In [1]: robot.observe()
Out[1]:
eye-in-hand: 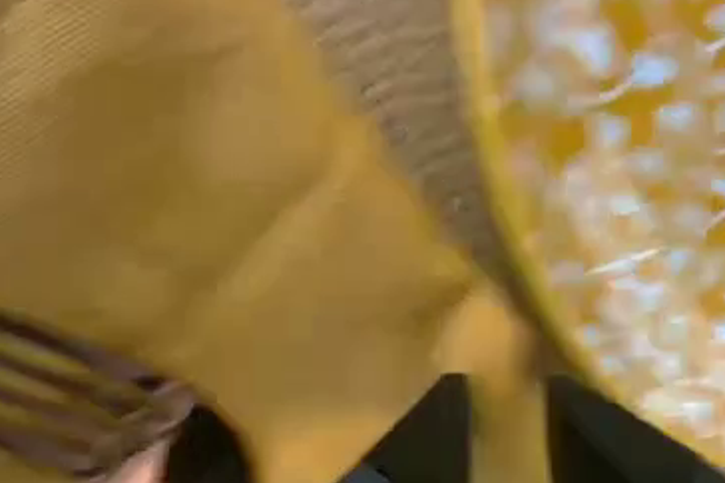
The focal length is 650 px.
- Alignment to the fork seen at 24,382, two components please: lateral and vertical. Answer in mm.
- I'd say 81 millimeters to the left and 4 millimeters up.
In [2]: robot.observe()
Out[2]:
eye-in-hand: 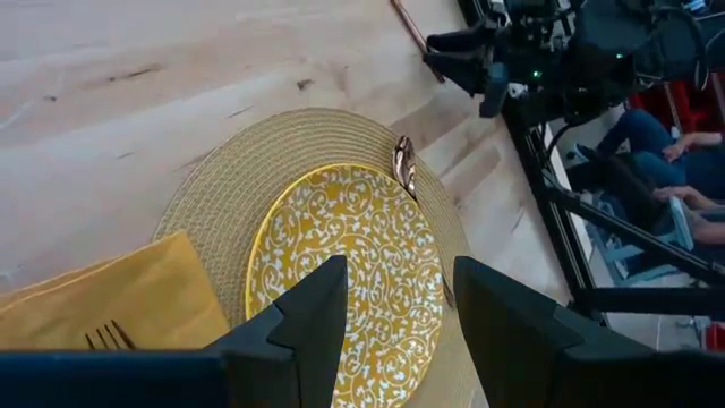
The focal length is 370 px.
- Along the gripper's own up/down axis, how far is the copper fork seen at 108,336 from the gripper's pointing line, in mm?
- About 78 millimeters down.
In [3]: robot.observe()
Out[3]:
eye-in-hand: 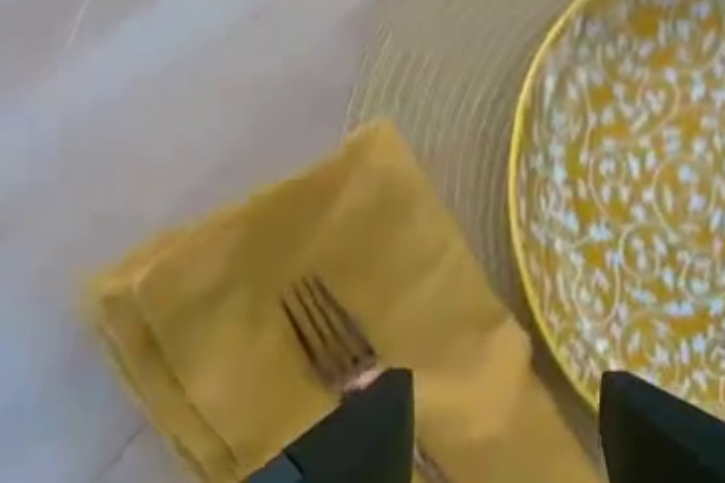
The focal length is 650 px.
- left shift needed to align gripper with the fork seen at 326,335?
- yes
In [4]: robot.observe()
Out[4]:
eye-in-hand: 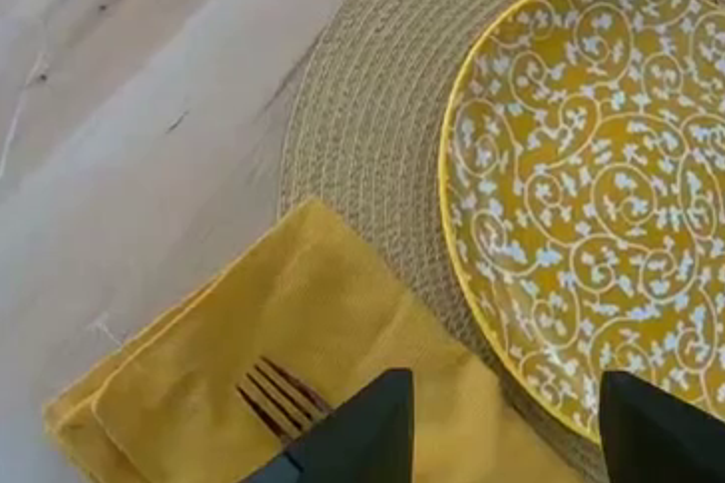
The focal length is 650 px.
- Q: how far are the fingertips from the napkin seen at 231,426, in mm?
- The fingertips are 132 millimeters from the napkin seen at 231,426.
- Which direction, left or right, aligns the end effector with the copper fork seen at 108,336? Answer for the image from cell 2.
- Left, no doubt.
